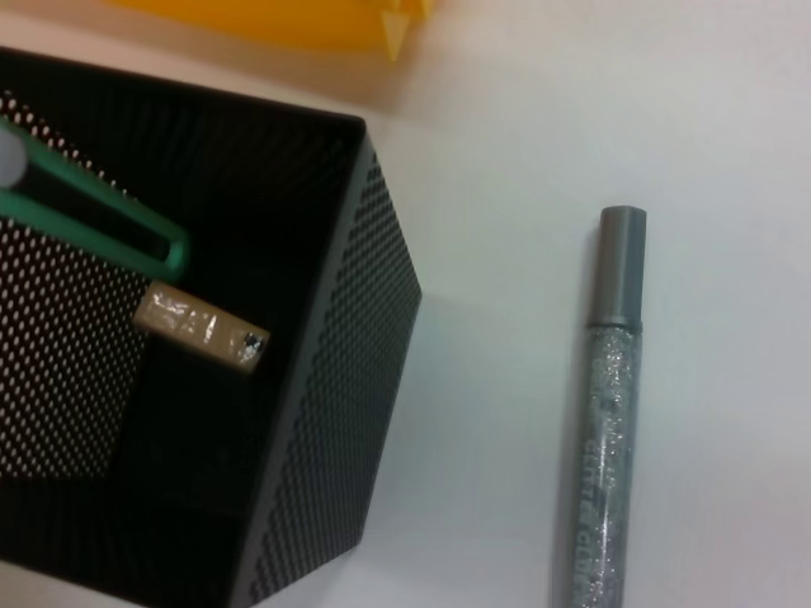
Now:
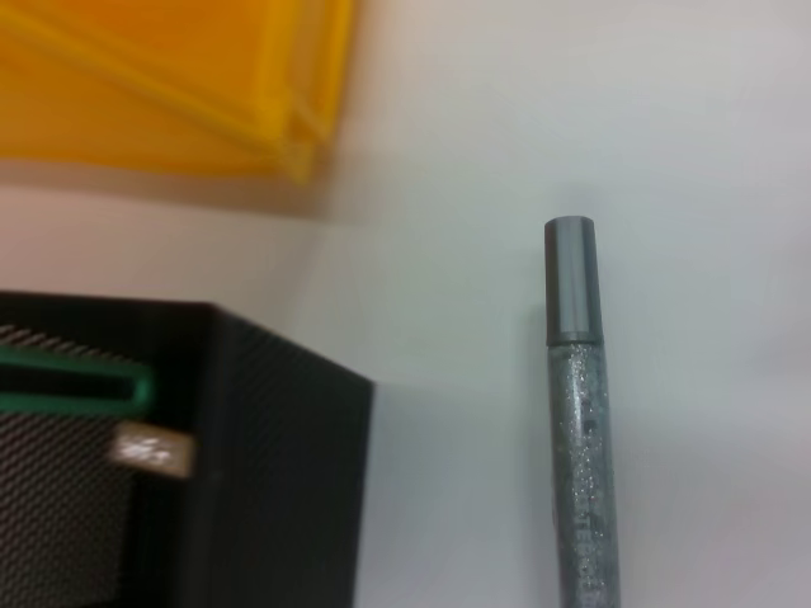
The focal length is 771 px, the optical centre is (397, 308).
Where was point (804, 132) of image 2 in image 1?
out of view
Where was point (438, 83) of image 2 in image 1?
out of view
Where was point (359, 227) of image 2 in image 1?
[432, 128]
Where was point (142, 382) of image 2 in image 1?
[178, 246]
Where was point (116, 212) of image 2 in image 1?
[163, 65]
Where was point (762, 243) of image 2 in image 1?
out of view
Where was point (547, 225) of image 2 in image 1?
moved
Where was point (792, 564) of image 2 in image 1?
out of view
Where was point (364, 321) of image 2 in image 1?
[423, 228]
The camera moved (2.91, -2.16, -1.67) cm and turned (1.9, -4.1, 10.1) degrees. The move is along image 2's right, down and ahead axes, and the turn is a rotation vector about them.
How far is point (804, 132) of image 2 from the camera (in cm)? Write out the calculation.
Match in image 1: out of view, so can't triangulate
Depth ~ 21.6 cm
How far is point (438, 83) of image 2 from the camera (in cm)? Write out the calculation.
Match in image 1: out of view, so can't triangulate
Depth ~ 24.4 cm
